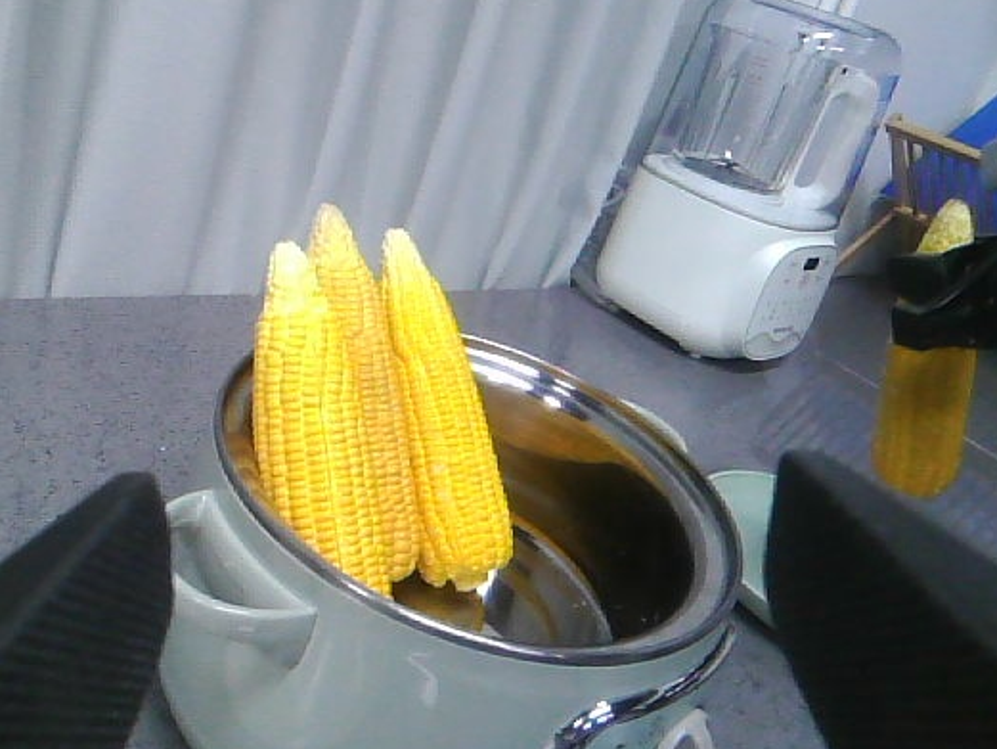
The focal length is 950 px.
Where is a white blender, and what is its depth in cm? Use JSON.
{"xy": [720, 249], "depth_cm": 93.6}
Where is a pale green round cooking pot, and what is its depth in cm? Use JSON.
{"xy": [553, 677], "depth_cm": 31.5}
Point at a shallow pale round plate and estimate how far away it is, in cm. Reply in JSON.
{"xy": [745, 491], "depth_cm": 71.9}
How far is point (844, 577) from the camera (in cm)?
10.1
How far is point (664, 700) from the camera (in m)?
0.35
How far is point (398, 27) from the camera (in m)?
0.79
